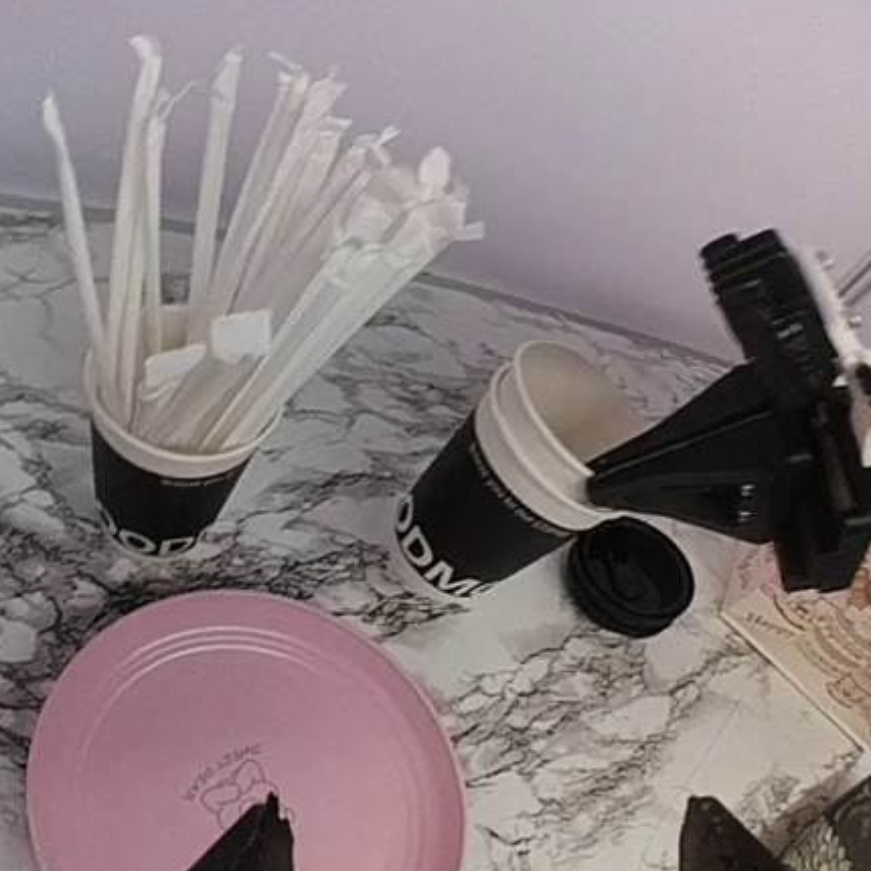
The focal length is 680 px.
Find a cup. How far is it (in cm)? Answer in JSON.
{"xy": [499, 499], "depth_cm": 29.1}
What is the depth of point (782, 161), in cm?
61.6
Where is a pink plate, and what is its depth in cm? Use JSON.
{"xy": [211, 701], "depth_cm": 29.3}
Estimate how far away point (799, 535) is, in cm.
24.3
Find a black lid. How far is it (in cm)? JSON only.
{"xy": [630, 580], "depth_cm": 47.0}
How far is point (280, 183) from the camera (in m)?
0.223
